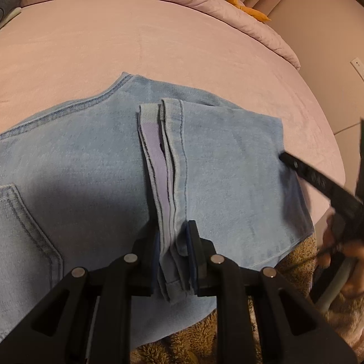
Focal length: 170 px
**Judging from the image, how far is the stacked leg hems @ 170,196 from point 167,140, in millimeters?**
44

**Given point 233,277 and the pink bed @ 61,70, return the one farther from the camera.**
pink bed @ 61,70

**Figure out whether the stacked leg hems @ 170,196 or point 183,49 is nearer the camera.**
stacked leg hems @ 170,196

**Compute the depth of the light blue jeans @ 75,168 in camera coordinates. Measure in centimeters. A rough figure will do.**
10

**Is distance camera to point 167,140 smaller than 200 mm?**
yes

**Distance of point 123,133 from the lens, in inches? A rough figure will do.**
5

